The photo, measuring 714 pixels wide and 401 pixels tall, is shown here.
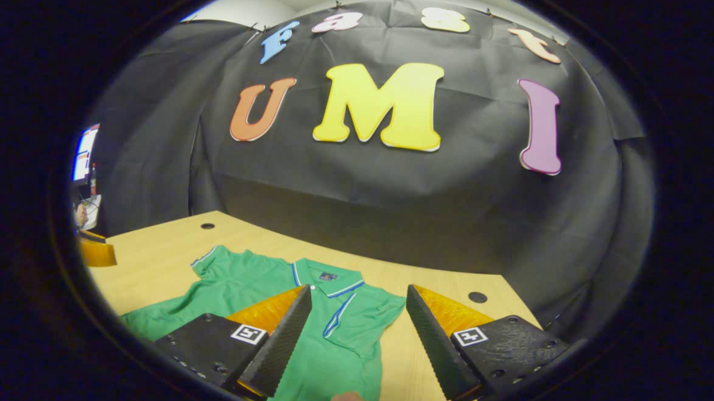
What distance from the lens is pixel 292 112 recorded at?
551mm

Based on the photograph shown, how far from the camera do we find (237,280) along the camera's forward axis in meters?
0.320

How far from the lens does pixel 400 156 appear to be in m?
0.454

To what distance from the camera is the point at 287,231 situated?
0.604 m

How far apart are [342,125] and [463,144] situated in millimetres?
320

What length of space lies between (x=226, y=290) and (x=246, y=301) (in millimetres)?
56

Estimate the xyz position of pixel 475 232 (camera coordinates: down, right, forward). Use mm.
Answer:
(93, 305, 429)

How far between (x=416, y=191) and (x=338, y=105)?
35.2 cm

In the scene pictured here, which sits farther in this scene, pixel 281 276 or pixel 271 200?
pixel 271 200

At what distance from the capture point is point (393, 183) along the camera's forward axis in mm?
463

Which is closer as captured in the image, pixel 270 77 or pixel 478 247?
pixel 478 247

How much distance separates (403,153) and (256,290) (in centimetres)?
47.7

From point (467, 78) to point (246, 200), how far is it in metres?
0.847

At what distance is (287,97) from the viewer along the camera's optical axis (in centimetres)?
56.2

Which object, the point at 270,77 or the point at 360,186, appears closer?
the point at 360,186

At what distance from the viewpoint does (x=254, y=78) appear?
0.623 m

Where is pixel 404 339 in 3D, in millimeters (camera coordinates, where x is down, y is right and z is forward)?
(265, 78, 240)

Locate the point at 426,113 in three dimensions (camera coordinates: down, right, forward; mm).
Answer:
(-252, 173, 424)

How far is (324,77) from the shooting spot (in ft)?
1.694

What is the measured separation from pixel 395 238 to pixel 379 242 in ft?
0.153

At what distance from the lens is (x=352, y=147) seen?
0.491 meters
